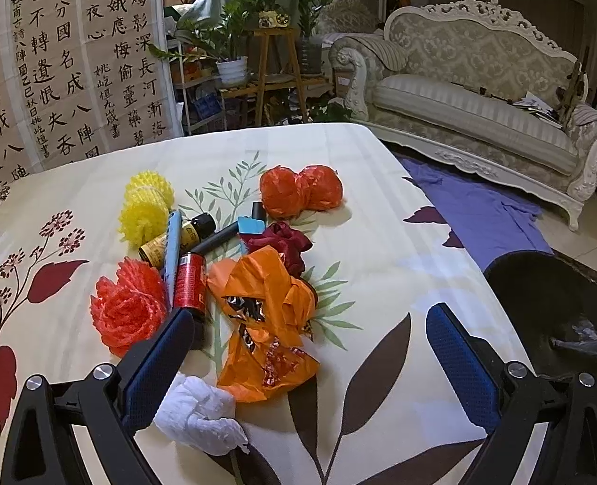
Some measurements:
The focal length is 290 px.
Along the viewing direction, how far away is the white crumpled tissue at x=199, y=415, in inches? 4.5 inches
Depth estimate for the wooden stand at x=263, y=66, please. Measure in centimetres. 114.4 centimetres
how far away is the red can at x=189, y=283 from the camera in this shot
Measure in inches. 7.3 inches
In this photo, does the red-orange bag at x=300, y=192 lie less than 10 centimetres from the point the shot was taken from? no
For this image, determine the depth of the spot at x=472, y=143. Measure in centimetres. 130.7 centimetres
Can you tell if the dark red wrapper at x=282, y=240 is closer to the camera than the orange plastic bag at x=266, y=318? no
